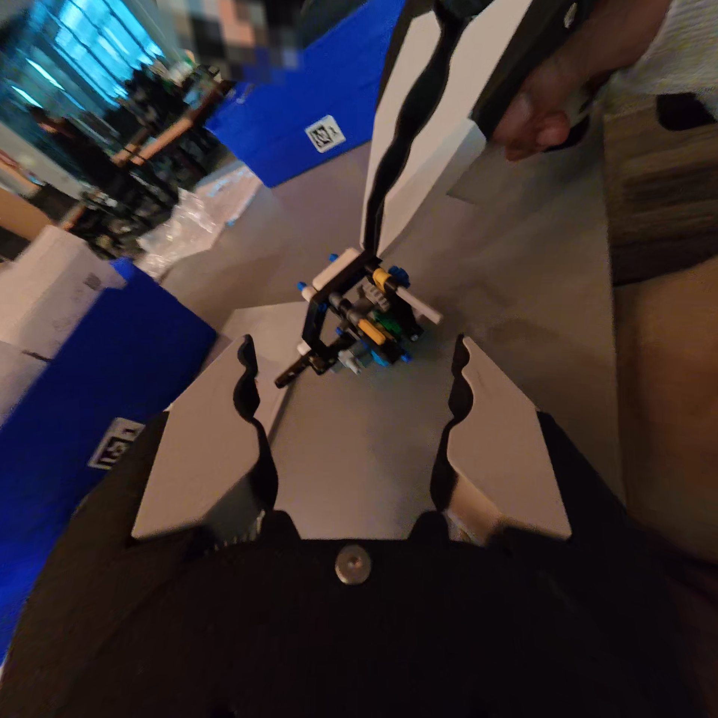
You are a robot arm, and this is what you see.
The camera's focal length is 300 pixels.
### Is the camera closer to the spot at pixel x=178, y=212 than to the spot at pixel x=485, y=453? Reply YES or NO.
NO

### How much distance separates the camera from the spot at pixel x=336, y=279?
155 mm

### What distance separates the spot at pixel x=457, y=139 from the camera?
117 mm

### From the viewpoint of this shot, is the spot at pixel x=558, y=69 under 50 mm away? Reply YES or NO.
NO

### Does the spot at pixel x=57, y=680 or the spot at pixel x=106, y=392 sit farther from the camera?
the spot at pixel x=106, y=392

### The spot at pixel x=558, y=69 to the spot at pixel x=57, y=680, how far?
212 mm

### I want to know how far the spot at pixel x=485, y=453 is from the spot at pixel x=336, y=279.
112 mm

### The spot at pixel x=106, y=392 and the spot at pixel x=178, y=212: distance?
388 mm

